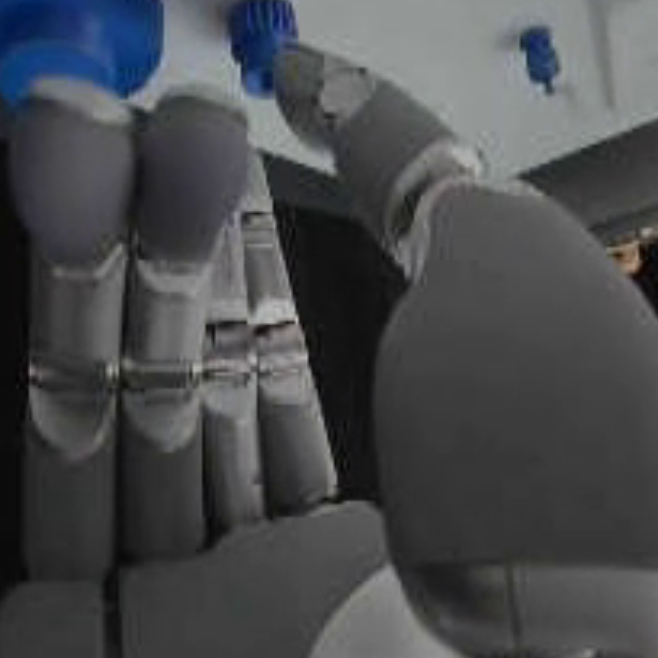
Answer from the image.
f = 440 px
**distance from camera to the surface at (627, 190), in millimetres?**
425 mm

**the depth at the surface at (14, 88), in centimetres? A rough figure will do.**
9 cm

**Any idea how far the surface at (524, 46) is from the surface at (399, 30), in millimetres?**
53 mm

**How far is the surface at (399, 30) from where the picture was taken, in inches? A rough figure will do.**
5 in

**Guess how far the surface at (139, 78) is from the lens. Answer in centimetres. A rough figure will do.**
12 cm

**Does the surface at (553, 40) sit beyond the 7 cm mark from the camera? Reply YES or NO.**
YES

